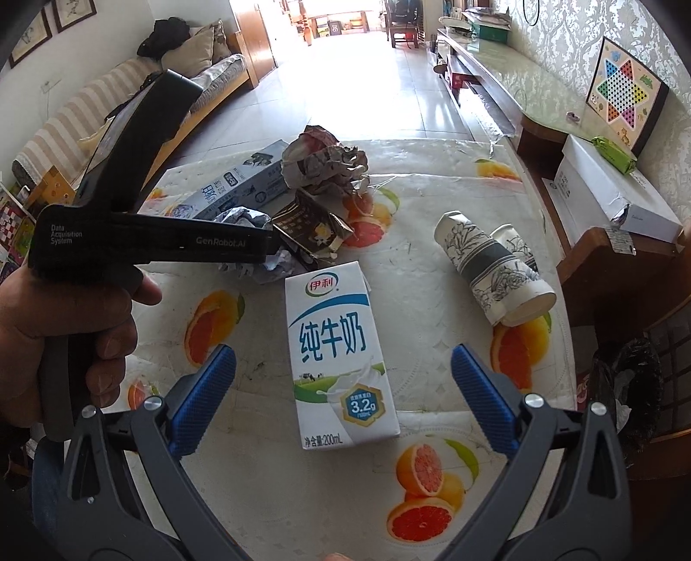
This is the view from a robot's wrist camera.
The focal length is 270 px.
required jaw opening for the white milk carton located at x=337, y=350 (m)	0.051
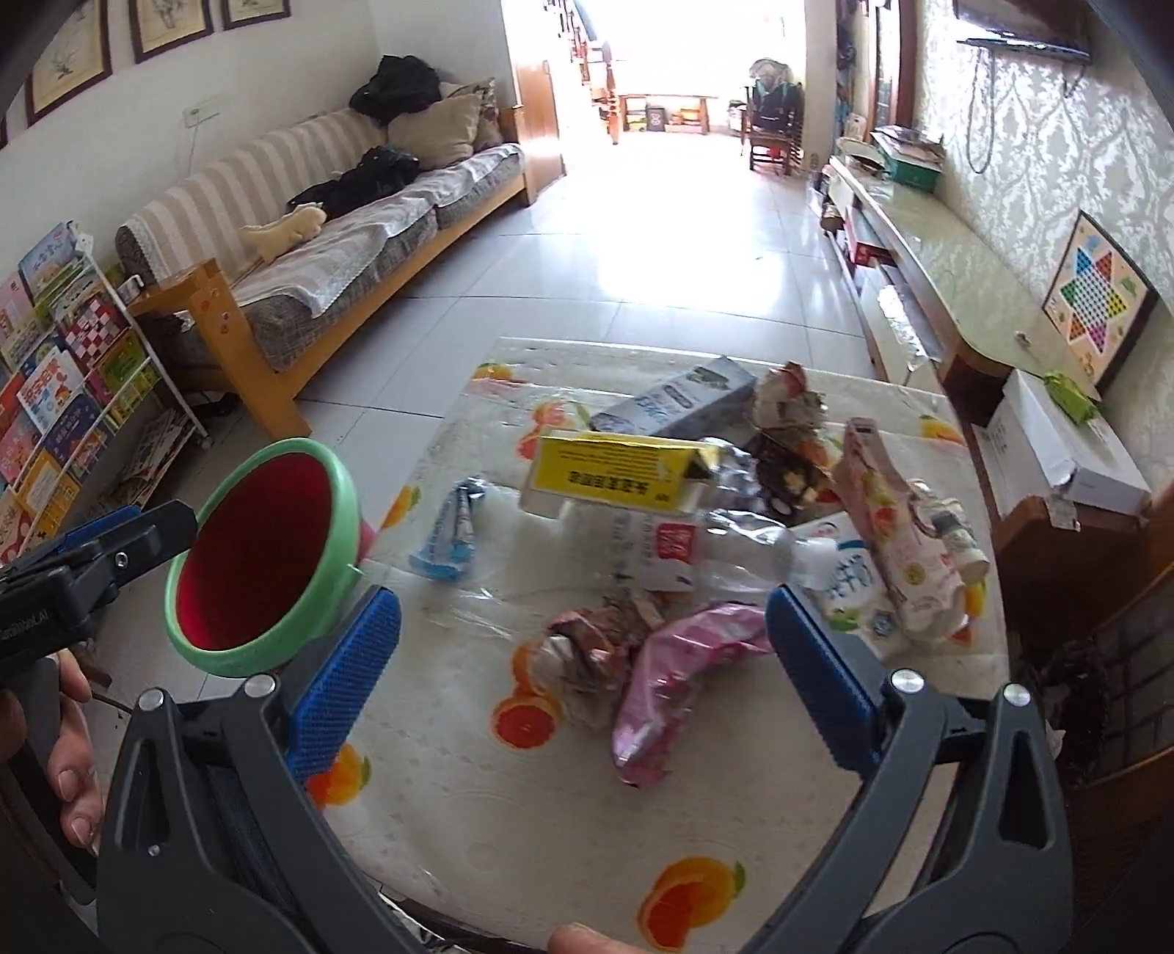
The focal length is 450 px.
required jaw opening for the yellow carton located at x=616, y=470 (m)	0.046
